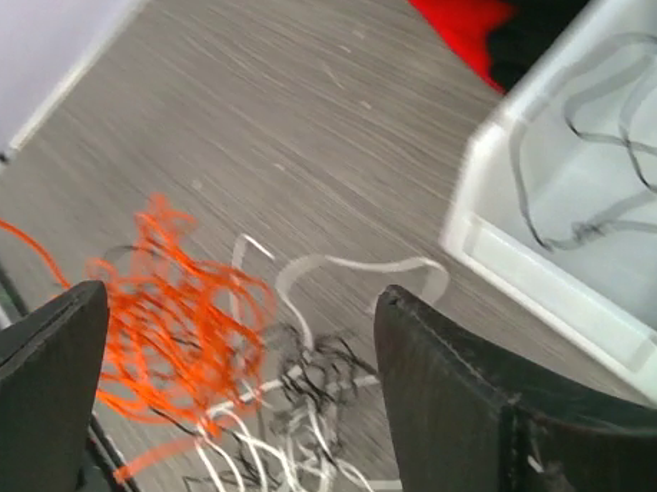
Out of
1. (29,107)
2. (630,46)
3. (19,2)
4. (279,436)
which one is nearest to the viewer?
(630,46)

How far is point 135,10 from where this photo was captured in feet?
1.915

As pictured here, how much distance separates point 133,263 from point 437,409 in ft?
1.277

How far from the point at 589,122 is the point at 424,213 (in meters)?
0.100

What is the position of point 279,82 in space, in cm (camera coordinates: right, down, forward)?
(-3.8, -12.6, 47.0)

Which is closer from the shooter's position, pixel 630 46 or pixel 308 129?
pixel 630 46

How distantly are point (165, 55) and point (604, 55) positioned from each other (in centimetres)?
36.7

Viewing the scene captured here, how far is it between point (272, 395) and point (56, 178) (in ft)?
0.997

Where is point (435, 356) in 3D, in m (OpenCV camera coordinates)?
(0.017, 0.018, 0.105)

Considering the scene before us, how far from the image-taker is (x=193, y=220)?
45.0 cm

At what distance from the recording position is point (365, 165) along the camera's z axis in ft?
1.351

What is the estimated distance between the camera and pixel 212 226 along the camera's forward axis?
1.448ft

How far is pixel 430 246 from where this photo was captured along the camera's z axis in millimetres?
373

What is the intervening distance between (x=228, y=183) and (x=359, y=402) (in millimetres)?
189

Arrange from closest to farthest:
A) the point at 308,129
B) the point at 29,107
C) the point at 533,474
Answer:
1. the point at 533,474
2. the point at 308,129
3. the point at 29,107

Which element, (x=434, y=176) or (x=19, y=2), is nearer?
(x=434, y=176)

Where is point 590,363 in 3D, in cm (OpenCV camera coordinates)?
(12.5, 5.7, 31.9)

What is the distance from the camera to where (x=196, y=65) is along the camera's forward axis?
0.516 metres

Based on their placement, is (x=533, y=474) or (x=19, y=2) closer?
(x=533, y=474)

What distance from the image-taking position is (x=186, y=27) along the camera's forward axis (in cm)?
53.9

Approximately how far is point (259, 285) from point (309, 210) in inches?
2.35

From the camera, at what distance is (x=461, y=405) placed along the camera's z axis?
94 mm

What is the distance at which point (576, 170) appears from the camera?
35.4cm
